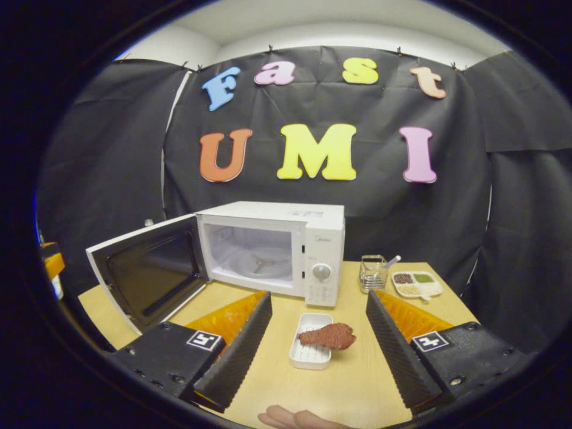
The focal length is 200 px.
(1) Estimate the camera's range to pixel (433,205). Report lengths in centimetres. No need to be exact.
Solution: approx. 69 cm
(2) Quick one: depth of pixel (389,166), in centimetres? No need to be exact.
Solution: approx. 74 cm
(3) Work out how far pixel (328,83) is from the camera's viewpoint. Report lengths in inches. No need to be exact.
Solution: approx. 30 in
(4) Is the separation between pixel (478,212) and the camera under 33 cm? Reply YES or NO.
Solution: NO
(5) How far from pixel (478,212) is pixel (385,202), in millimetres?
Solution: approx. 530 mm
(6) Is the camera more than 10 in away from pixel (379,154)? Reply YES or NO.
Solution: YES
